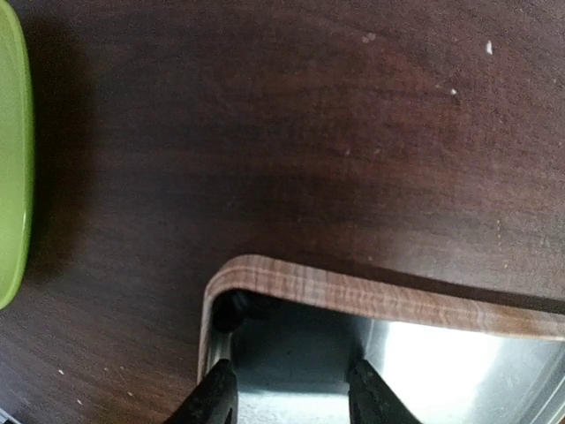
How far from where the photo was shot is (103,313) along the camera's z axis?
10.0cm

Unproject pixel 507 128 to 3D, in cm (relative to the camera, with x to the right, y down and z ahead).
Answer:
(6.7, -2.8, 7.3)

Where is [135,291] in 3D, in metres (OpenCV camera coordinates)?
(-0.056, 0.026, 0.096)

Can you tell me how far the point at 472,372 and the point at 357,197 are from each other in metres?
0.082

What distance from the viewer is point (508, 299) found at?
0.084 metres

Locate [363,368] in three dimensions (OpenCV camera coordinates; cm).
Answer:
(2.3, 4.6, 8.3)

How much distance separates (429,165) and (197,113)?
0.069m

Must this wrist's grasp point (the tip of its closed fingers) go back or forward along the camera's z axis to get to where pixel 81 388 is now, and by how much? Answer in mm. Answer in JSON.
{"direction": "forward", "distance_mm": 22}

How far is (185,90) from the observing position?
0.261ft

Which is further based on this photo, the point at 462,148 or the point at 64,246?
the point at 64,246

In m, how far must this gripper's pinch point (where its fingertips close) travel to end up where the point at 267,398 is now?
0.016

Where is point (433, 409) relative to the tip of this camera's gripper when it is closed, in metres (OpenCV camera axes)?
(0.056, 0.023, 0.001)

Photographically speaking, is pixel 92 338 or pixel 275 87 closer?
pixel 275 87

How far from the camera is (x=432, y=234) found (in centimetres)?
8.2

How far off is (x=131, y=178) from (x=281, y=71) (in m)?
0.058

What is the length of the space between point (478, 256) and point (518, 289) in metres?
0.025

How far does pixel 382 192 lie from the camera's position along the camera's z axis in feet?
0.266

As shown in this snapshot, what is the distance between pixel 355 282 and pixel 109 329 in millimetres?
100

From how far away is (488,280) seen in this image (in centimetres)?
8.3

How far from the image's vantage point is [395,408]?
0.202 ft

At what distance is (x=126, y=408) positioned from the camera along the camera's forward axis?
4.49 inches

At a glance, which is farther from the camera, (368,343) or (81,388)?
(81,388)

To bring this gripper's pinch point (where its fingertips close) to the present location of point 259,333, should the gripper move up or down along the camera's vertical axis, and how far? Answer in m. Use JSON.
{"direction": "up", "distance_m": 0.018}

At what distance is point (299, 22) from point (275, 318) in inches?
3.41

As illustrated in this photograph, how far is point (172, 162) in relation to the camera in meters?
0.085
